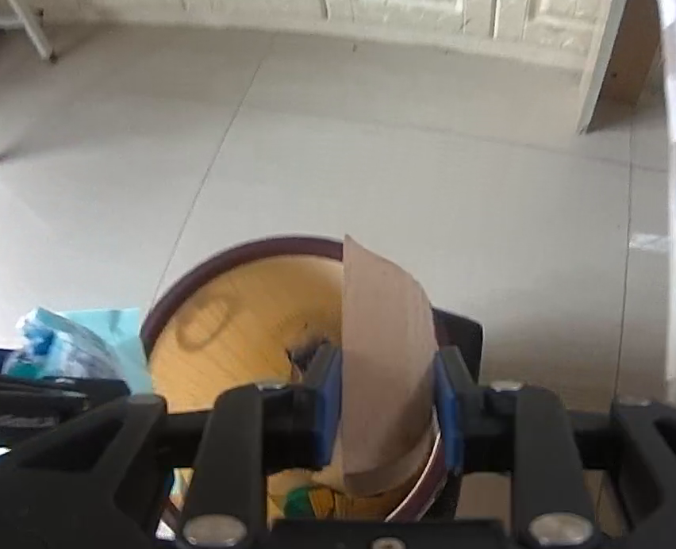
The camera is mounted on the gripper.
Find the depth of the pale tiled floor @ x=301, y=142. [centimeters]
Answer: 110.0 cm
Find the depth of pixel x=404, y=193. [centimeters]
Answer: 102.2 cm
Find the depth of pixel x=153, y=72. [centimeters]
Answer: 124.5 cm
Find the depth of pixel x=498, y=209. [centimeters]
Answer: 98.2 cm
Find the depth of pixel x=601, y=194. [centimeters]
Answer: 96.2 cm
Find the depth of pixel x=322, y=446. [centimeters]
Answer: 9.7 cm
